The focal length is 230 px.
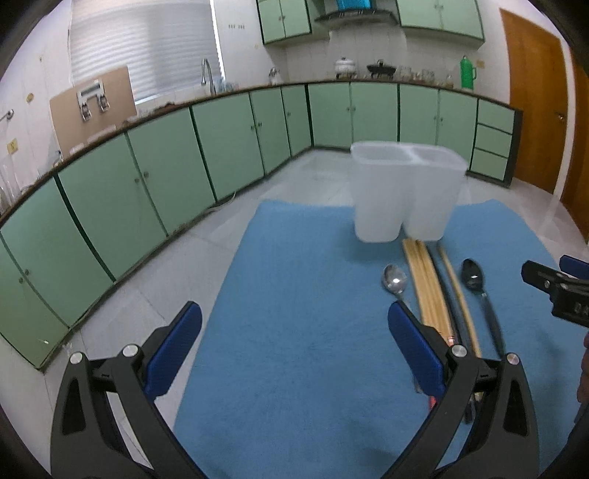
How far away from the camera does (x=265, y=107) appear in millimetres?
1564

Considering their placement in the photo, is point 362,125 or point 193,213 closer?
point 193,213

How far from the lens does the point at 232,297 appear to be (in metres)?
0.27

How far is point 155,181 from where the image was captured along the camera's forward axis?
105.7cm

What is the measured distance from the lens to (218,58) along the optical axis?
155.0 cm

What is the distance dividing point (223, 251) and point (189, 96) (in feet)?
4.73

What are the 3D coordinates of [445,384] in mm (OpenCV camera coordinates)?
(53, 51, 54)

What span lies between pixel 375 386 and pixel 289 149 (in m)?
2.09

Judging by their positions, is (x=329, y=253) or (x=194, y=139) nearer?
(x=329, y=253)

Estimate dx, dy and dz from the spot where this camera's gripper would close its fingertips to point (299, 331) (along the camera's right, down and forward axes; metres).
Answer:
(0.004, 0.057, 0.088)

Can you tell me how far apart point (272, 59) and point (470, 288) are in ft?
9.75

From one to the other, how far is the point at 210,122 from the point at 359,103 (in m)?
1.39

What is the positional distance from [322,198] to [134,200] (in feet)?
3.79

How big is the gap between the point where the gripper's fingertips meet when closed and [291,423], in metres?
0.12

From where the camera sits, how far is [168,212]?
118.5 centimetres

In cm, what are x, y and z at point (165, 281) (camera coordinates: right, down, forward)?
(-67.5, 20.8, 101.9)

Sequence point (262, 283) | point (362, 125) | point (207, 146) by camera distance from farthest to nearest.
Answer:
point (362, 125)
point (207, 146)
point (262, 283)

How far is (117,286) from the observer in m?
1.01

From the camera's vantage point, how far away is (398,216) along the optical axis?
0.890 ft

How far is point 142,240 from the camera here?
1.08 metres

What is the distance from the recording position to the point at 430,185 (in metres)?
0.23

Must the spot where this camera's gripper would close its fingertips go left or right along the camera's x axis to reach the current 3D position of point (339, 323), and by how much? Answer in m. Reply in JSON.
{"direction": "right", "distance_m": 0.045}

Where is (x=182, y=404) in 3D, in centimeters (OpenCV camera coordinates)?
(-11.1, 16.0, 15.7)

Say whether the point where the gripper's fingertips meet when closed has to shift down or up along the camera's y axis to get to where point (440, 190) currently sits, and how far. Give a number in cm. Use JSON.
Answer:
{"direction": "up", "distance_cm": 9.8}

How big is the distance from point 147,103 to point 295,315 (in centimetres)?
188.4

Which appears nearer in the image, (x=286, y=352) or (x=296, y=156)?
(x=286, y=352)

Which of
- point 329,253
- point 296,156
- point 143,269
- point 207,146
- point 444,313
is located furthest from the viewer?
point 296,156
